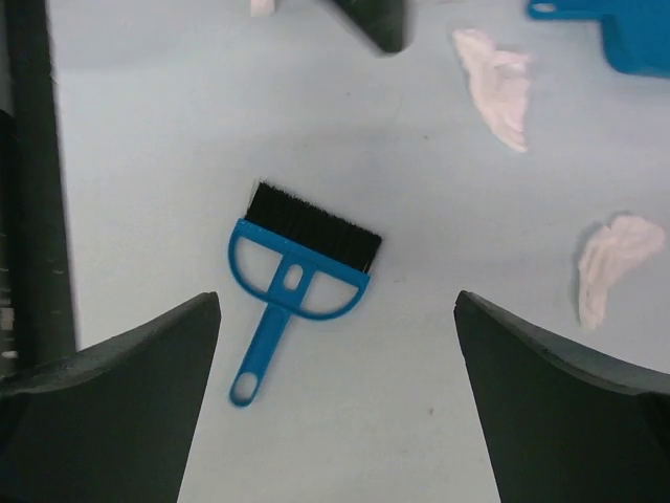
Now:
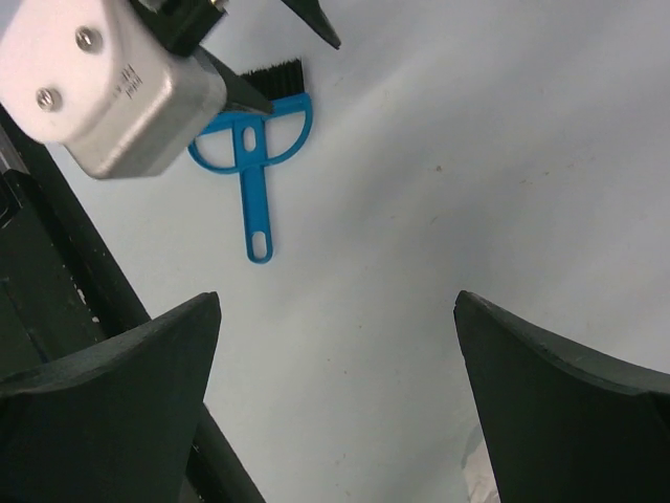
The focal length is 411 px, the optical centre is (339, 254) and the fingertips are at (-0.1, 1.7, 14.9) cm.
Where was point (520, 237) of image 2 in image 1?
out of view
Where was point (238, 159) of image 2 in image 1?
[272, 289]
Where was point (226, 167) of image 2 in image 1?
[257, 288]
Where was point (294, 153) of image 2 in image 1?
[326, 319]
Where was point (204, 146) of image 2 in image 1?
[246, 252]
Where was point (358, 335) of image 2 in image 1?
out of view
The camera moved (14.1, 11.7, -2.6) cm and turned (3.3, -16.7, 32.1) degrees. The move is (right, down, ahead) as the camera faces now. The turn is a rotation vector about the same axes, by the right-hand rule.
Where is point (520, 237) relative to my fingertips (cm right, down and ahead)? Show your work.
Match in image 1: out of view, so can't triangulate
Depth by eye ≈ 27.2 cm
Right of the camera = (x - centre x) × depth / focal length = (520 - 339) × 27.2 / 411 = 12.0 cm
Down from the camera = (y - centre y) × depth / focal length = (237 - 254) × 27.2 / 411 = -1.1 cm
Offset = (right, down, depth) - fingertips = (12.0, -1.1, 27.2) - (-0.1, 1.7, 14.9) = (12.1, -2.8, 12.3) cm
Between the fingers? no
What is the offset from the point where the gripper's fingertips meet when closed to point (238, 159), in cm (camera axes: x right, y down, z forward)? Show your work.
Match in image 1: (272, 289)
Lens distortion: small
Without the rotation = (272, 289) rotated by (-3.3, 16.7, -32.1) degrees = (422, 310)
Shift in x = 422 - 238 = 184 px
Pixels from centre = 422 - 339 = 83 px
Depth = (focal length × move right - pixels from centre × move ahead) / shift = (411 × 14.1 - 83 × (-2.6)) / 184 = (5795.1 - (-215.8)) / 184 = 6010.9 / 184 = 32.7 cm
Right of the camera = (x - centre x) × depth / focal length = (238 - 339) × 32.7 / 411 = -8.0 cm
Down from the camera = (y - centre y) × depth / focal length = (159 - 254) × 32.7 / 411 = -7.6 cm
Offset = (right, down, depth) - fingertips = (-8.0, -7.6, 32.7) - (-0.1, 1.7, 14.9) = (-7.9, -9.3, 17.8) cm
Between the fingers? no
